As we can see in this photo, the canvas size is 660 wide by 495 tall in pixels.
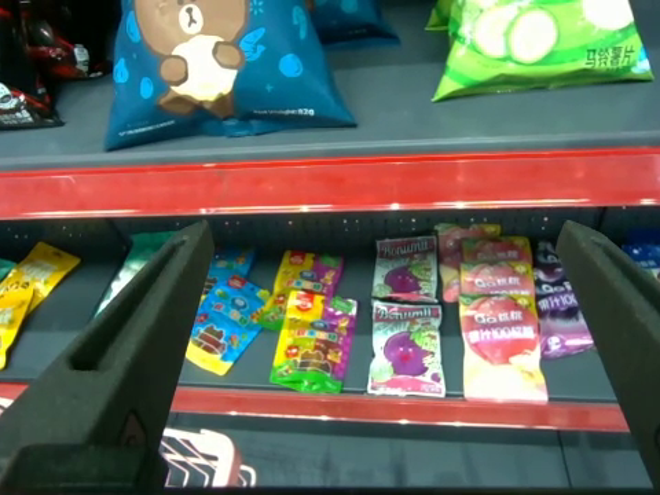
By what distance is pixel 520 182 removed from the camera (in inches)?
12.45

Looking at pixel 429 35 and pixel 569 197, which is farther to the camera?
pixel 429 35

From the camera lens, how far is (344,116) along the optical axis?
0.35 meters

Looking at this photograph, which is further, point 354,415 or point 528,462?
point 528,462

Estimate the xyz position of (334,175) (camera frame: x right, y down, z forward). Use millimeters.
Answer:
(5, -54, 339)

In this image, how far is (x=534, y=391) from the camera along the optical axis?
0.60 metres

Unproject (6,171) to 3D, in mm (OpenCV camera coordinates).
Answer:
(-280, -66, 413)

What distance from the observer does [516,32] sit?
33.7cm

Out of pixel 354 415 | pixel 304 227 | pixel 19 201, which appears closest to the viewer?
pixel 19 201

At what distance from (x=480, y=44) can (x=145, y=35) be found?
250mm

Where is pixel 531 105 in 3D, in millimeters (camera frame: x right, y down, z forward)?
(157, -111, 347)

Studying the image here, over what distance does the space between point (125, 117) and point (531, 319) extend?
57.5cm

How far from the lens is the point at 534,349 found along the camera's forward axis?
62.9cm

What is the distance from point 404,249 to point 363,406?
0.902 ft

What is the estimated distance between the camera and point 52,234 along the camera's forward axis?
3.383 ft

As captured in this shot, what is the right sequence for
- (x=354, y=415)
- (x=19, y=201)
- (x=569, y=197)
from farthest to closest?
1. (x=354, y=415)
2. (x=19, y=201)
3. (x=569, y=197)

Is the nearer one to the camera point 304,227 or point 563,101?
point 563,101

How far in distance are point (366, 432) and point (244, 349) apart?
337mm

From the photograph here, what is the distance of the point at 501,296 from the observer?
26.80 inches

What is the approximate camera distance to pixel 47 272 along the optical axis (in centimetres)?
100.0

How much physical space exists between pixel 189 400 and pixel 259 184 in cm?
46.9

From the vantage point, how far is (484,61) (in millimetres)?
348

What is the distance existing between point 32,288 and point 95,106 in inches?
26.84
